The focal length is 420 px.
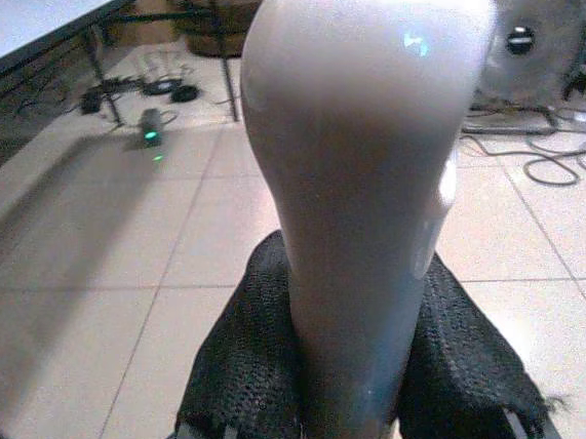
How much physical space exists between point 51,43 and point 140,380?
0.635 meters

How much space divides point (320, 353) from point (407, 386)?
16 millimetres

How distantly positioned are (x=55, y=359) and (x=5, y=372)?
9.9 cm

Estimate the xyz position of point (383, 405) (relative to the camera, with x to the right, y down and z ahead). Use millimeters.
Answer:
(15, 30, 68)

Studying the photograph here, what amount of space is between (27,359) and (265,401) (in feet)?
3.516

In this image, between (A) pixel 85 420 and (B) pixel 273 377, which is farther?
(A) pixel 85 420

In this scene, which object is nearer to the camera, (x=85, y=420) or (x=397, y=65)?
(x=397, y=65)

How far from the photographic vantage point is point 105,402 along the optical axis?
83.0 centimetres

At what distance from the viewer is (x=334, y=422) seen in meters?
0.070

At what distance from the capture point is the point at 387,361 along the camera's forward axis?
6.1 cm

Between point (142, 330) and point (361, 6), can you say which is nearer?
point (361, 6)

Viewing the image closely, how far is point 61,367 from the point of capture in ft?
2.935

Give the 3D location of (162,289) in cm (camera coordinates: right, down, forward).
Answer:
(-32.0, 17.3, 103.8)

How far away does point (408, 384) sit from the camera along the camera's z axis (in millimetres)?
65

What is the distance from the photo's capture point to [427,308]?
0.063 metres

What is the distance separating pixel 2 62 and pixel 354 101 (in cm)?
64.4

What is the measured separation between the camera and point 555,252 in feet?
3.334

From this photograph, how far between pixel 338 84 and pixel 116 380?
3.115 ft

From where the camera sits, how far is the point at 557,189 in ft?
3.955

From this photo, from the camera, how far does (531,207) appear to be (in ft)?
3.784

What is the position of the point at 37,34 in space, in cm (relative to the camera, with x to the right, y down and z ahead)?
(-36.3, -26.4, 60.5)
